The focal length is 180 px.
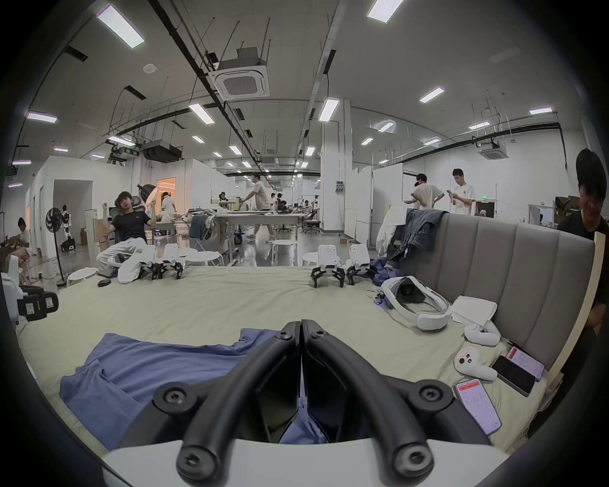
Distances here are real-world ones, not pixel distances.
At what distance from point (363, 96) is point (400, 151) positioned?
3.394m

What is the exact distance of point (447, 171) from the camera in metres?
5.334

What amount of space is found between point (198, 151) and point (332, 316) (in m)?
8.604

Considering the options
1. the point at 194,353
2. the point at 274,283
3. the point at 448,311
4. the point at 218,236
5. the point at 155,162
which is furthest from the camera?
the point at 155,162

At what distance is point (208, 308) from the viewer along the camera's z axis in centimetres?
56.1

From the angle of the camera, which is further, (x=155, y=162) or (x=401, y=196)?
(x=155, y=162)

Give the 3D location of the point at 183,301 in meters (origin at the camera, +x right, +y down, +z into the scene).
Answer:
(-0.483, 0.227, 0.588)

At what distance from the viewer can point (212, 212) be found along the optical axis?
230.6 cm

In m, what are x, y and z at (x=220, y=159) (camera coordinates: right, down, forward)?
(-3.772, -3.778, 6.922)

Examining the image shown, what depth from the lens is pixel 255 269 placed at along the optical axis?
1.025 m

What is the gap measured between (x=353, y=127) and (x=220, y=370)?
786.1cm

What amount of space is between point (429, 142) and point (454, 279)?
885.1cm

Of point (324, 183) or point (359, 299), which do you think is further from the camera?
point (324, 183)

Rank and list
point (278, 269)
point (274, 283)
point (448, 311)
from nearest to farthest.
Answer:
point (448, 311) → point (274, 283) → point (278, 269)

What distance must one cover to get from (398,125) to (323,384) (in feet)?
28.977

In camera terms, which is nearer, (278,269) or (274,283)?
(274,283)

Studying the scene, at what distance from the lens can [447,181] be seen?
5408 millimetres

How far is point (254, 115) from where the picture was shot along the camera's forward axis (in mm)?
5749

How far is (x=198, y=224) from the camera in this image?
2.086 m

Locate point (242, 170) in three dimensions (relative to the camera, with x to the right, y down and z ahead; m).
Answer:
(-2.746, -3.229, 7.239)

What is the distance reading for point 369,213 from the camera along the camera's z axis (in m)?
3.722

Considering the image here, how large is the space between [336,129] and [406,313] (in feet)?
22.010

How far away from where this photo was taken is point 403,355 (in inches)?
13.80
